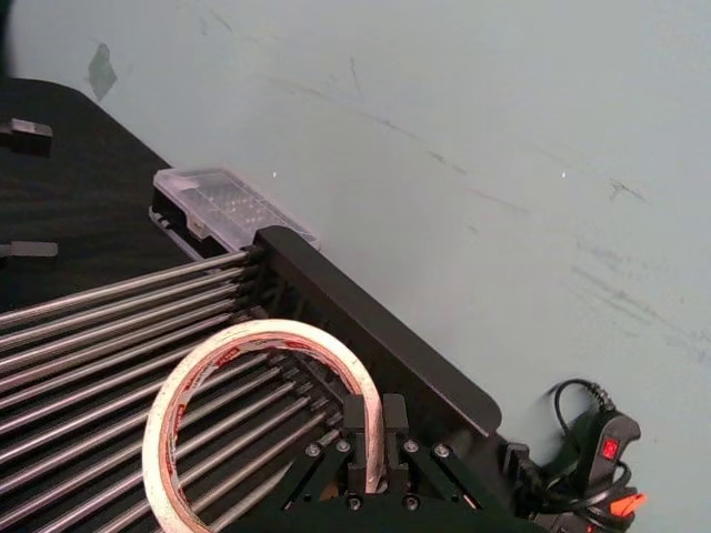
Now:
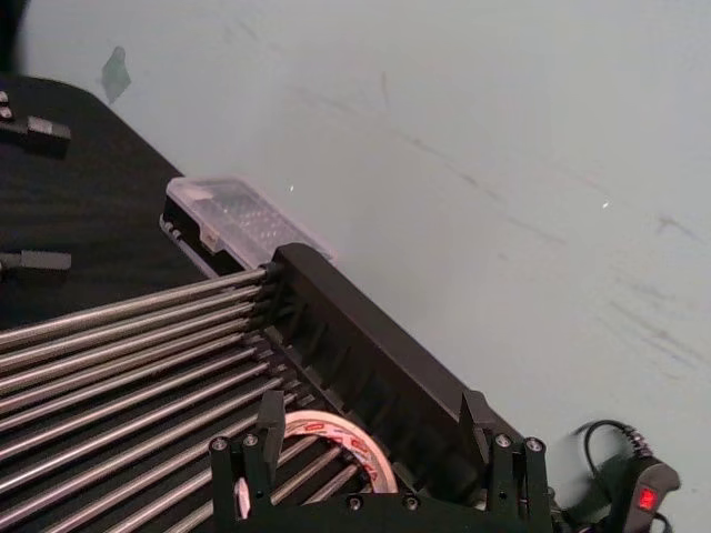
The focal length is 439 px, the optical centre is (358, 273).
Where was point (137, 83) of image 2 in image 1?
[122, 80]
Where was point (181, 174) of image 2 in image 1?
[169, 166]
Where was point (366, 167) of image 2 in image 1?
[342, 150]
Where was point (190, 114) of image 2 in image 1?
[174, 108]
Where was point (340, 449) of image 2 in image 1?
[323, 415]
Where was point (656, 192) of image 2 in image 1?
[608, 160]
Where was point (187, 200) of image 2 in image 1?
[173, 190]
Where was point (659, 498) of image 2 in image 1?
[621, 447]
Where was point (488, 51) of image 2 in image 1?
[449, 32]
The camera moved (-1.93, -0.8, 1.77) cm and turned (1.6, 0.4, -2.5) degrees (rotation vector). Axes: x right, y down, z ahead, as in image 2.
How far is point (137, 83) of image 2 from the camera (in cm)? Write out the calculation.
In image 1: (122, 80)
Lens distortion: small
Without the rotation = (122, 80) rotated by (-1.6, -0.4, 2.5) degrees = (129, 84)
Parallax in x = 129 - 137 = -8 px, too small to triangulate
Depth ~ 57.6 cm
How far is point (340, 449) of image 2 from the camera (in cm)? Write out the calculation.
In image 1: (323, 415)
Lens distortion: small
Without the rotation = (323, 415) rotated by (-1.6, -0.4, 2.5) degrees = (313, 427)
Parallax in x = 313 - 340 = -27 px
Pixels from centre = 313 - 358 = -45 px
Depth = (focal length * move right - pixels from centre * move ahead) / parallax = (439 * (-1.93) - (-45) * 1.77) / (-27) = (-847.27 - (-79.65)) / (-27) = -767.62 / (-27) = 28.4 cm
